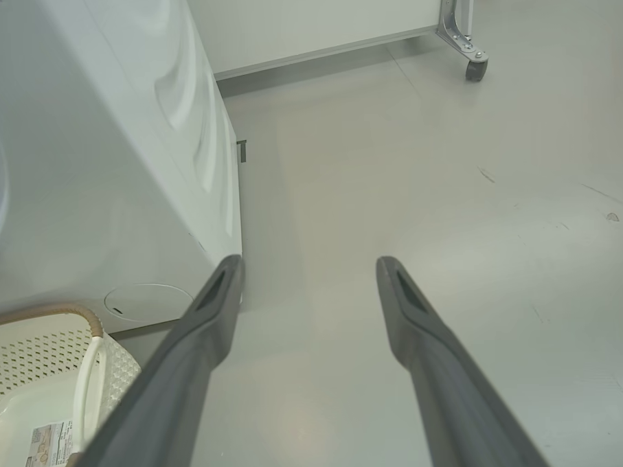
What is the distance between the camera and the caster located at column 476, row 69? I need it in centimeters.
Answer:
77.1 centimeters
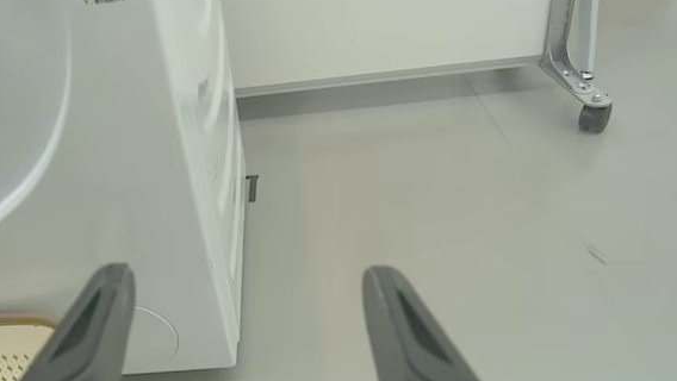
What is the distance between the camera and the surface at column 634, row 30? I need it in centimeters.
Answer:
139.1 centimeters
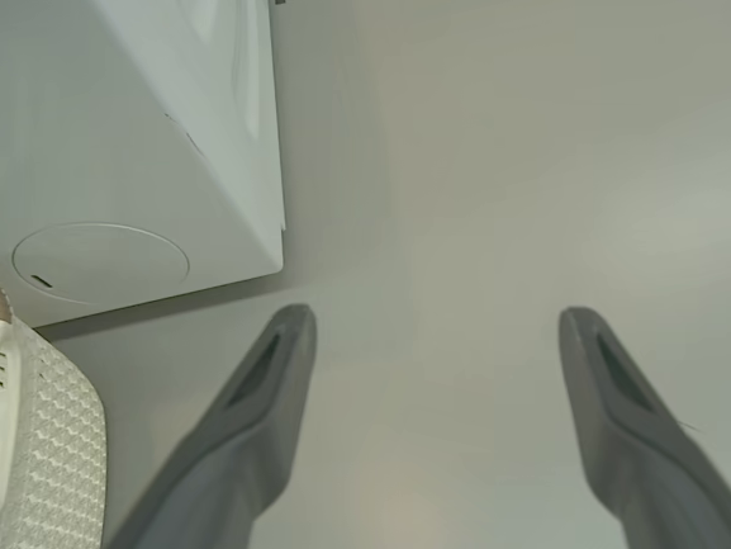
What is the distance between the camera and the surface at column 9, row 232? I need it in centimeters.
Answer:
38.0 centimeters
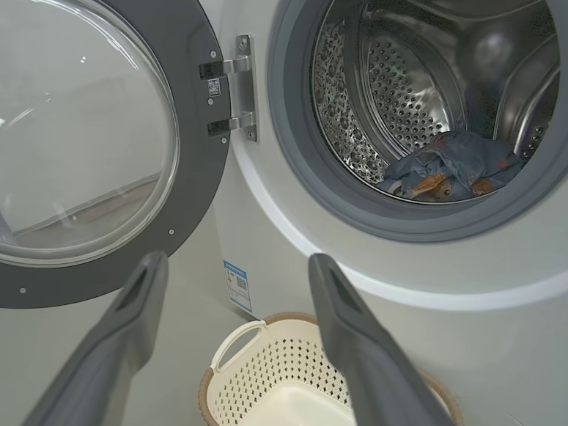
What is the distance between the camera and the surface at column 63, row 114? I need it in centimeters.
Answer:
33.4 centimeters
